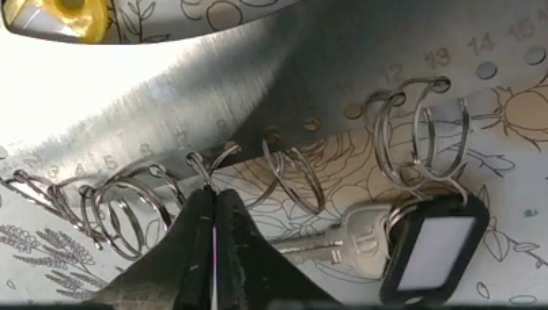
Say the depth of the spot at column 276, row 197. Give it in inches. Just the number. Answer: 6.4
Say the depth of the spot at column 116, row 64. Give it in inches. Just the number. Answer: 5.3
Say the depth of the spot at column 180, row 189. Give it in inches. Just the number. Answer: 6.2
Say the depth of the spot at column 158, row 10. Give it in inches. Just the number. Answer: 5.3
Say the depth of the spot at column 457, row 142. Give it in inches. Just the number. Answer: 5.9
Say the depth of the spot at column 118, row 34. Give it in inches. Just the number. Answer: 5.4
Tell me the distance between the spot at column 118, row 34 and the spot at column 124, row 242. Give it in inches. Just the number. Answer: 2.7
